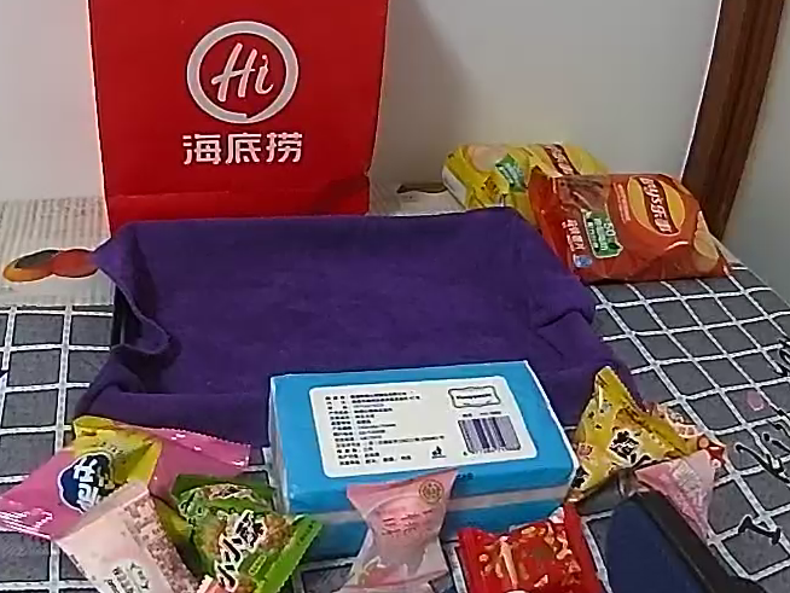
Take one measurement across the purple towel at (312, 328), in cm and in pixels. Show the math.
True span ≈ 33.2 cm
Endpoints: (121, 336), (589, 318)
Span in the image = √((589 − 121)² + (336 − 318)²) = 468 px
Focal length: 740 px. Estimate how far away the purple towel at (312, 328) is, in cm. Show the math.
Distance = focal length × true span / span in the image = 740 × 33.2 / 468 = 52.5 cm
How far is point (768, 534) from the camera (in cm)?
37.6
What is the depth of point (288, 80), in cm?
55.6
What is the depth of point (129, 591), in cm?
32.7
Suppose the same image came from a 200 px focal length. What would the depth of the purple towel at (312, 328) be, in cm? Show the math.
Distance = focal length × true span / span in the image = 200 × 33.2 / 468 = 14.2 cm
